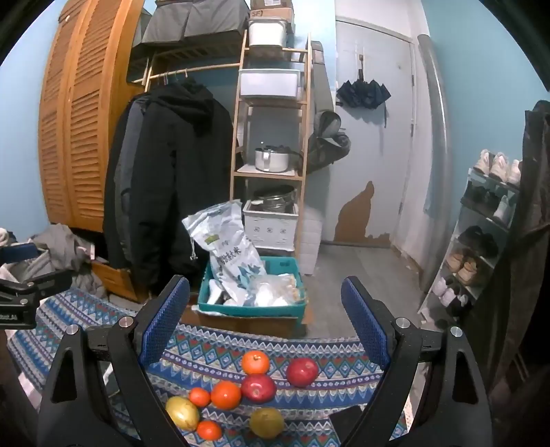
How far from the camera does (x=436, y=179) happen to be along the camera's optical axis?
3.775 ft

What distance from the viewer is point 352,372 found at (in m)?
0.384

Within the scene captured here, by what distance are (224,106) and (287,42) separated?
0.510 m

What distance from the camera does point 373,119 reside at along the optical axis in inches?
53.36

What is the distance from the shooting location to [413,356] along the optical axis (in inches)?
2.09

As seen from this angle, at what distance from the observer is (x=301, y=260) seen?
4.325 feet

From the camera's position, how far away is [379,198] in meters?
1.595

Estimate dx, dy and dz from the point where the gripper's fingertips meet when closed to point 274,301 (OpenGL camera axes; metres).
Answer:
(0.028, -0.221, -0.536)

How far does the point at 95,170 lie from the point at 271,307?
0.916 m

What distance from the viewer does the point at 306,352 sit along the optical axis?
1.447ft

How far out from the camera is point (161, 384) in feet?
1.037

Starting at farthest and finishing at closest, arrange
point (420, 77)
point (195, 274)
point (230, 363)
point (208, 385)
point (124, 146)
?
point (420, 77), point (195, 274), point (124, 146), point (230, 363), point (208, 385)

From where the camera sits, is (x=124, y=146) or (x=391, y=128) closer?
(x=124, y=146)

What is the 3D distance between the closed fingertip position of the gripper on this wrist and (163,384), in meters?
0.430

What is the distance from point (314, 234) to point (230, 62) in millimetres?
1099

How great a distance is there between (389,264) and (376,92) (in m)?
1.309

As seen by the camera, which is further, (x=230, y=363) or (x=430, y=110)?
(x=430, y=110)

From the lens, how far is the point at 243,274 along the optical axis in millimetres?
707

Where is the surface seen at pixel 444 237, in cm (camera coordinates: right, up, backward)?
(116.8, -9.7, -101.9)

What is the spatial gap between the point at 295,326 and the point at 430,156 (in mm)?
1561

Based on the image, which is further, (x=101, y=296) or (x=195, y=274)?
(x=101, y=296)

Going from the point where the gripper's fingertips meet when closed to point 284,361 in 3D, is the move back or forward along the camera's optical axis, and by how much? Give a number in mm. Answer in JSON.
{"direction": "forward", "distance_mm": 299}

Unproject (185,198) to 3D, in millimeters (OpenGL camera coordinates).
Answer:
(-278, 83, -696)

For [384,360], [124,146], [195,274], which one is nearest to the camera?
[384,360]

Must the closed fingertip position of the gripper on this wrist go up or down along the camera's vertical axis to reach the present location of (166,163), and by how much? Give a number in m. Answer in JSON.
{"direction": "up", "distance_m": 0.237}

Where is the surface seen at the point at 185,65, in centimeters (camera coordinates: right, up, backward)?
(-44.5, 87.0, -87.8)

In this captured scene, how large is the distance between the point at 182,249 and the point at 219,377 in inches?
19.93
